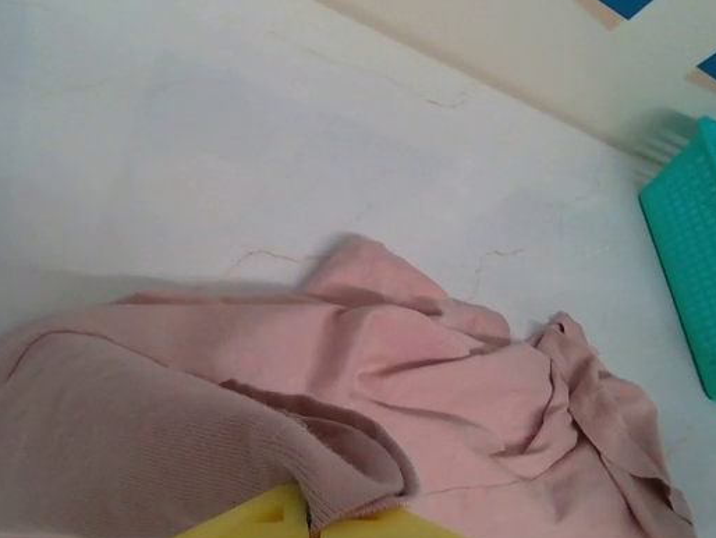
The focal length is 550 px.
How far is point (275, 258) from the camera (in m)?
0.384
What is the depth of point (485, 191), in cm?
53.9
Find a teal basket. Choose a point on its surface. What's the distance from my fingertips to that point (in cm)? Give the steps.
Where the fingertips would meet: at (317, 515), depth ≈ 9.4 cm
Teal basket: at (699, 201), depth ≈ 61.6 cm
Forward = object depth − fingertip depth = 61.6 − 9.4 = 52.2 cm
Right of the fingertips ≈ 44.3 cm
Down from the fingertips ≈ -16.0 cm
Straight-line distance = √(forward² + right² + down²) = √(52.2² + 44.3² + (-16.0)²) = 70.3 cm
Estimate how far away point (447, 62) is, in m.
0.588
